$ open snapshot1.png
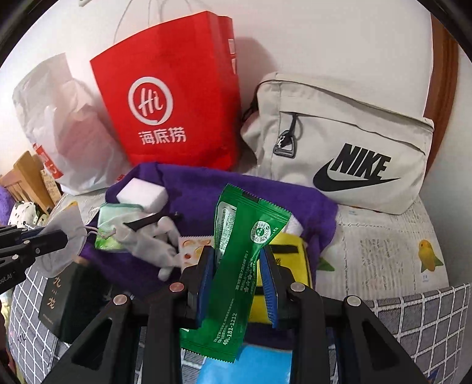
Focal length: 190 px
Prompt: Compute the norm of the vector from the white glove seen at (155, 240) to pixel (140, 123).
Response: 20.3 cm

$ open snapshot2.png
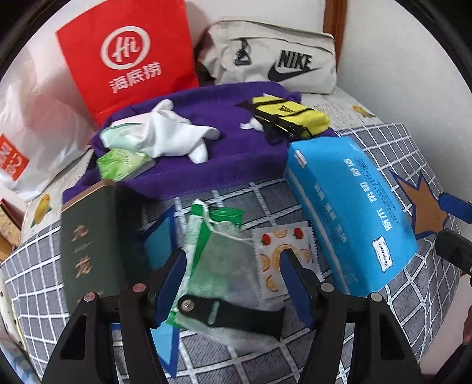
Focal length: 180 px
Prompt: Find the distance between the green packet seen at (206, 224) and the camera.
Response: 17.8 cm

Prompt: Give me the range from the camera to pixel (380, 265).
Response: 9.8 cm

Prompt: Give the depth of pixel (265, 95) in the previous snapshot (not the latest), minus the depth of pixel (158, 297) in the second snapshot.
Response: 18.3 cm

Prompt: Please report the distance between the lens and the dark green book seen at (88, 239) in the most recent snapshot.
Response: 11.0 cm

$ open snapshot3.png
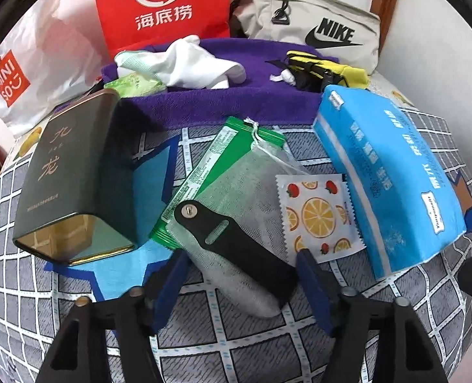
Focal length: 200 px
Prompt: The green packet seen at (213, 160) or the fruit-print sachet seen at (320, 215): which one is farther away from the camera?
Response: The green packet

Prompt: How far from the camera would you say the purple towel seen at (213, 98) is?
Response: 15.7 cm

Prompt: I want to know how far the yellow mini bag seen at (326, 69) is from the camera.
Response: 15.4 cm

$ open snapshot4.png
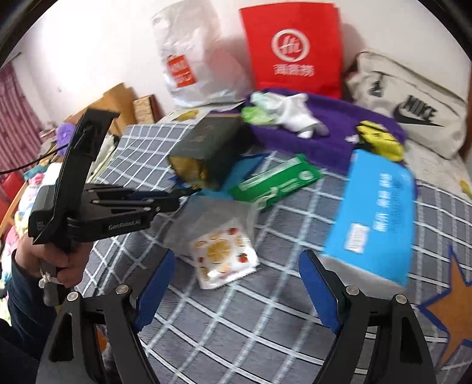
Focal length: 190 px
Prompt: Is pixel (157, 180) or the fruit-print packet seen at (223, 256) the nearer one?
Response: The fruit-print packet seen at (223, 256)

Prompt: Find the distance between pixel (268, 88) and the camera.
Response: 43.2 cm

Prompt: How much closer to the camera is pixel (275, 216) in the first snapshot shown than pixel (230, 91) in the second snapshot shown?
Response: 16.2 cm

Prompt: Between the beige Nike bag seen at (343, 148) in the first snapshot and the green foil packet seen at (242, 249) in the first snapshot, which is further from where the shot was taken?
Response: The beige Nike bag

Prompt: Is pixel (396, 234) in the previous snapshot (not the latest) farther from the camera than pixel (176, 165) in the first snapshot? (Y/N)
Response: N

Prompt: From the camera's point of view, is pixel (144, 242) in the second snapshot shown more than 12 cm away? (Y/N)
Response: Y

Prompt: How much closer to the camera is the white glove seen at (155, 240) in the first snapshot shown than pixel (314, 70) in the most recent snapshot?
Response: 14.0 cm

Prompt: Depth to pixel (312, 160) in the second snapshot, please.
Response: 15.1 cm

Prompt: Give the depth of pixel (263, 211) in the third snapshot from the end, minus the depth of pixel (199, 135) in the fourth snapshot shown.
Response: -8.1 cm

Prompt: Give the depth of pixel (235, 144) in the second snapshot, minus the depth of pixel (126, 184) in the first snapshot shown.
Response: -7.0 cm

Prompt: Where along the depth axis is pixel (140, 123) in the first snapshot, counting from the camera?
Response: 27.8 cm

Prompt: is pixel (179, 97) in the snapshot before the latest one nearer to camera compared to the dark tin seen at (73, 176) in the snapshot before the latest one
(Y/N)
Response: N

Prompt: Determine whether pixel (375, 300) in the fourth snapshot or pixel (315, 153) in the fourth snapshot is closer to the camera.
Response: Pixel (375, 300) in the fourth snapshot

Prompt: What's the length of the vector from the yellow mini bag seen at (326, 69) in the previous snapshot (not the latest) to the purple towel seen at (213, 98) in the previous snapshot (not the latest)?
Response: 11.5 cm

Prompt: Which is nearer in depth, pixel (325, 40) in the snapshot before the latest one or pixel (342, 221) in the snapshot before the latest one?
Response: Pixel (342, 221) in the snapshot before the latest one

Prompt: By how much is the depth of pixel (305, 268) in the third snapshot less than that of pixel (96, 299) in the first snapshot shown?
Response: 7.6 cm

